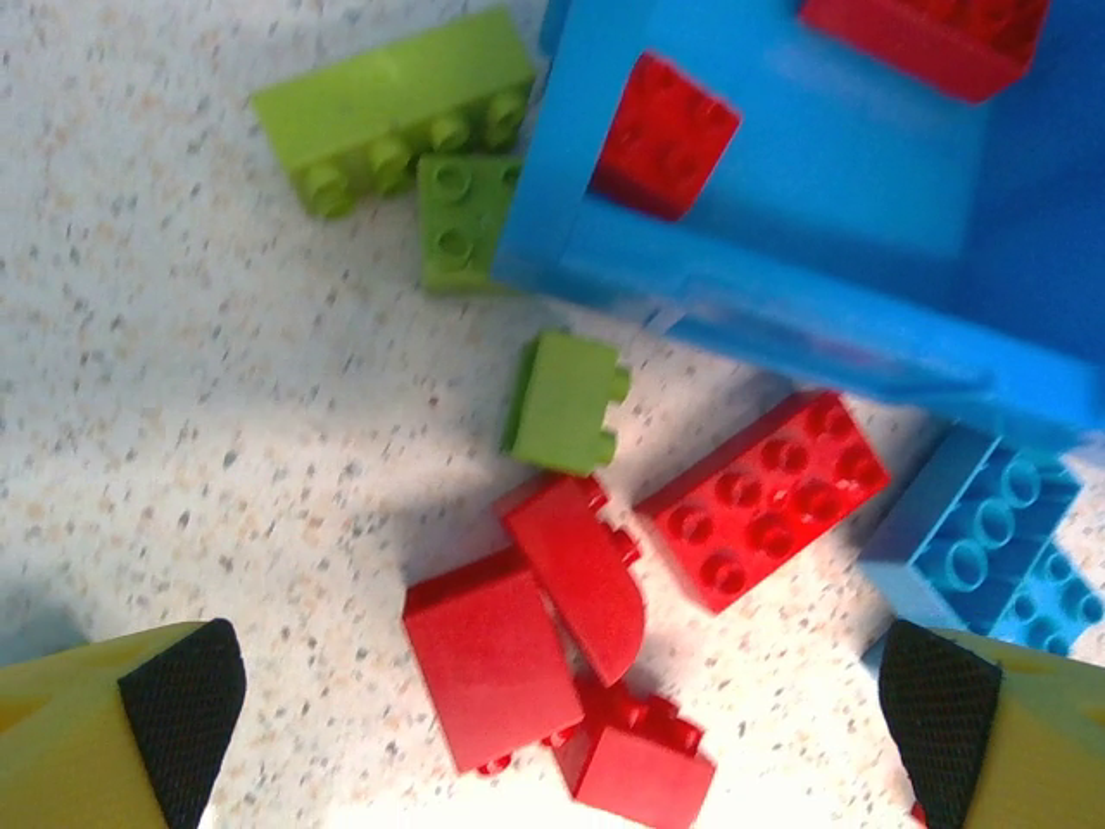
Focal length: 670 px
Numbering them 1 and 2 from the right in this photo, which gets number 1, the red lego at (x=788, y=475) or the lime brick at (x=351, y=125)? The red lego
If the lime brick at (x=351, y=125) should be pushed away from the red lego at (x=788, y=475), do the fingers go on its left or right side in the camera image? Right
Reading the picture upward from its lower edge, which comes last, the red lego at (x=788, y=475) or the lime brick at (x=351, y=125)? The lime brick
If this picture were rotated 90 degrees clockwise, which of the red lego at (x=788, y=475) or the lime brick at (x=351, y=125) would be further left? The red lego
